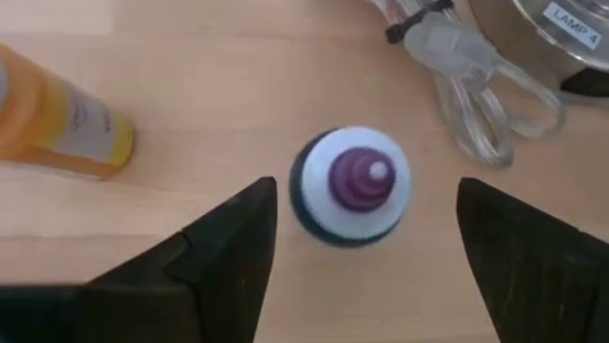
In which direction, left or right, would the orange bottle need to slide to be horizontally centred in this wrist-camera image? right
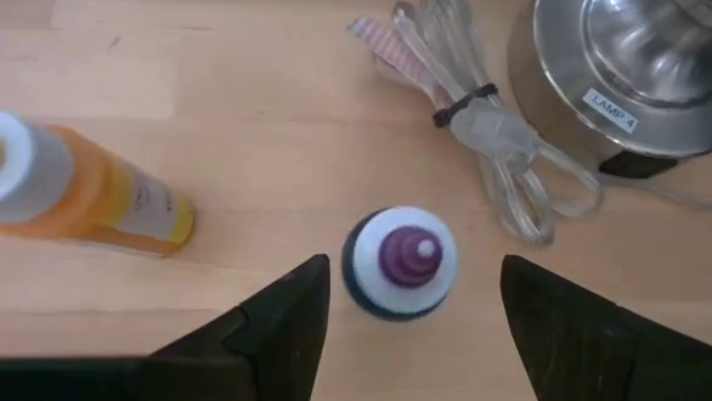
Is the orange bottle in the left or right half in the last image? left
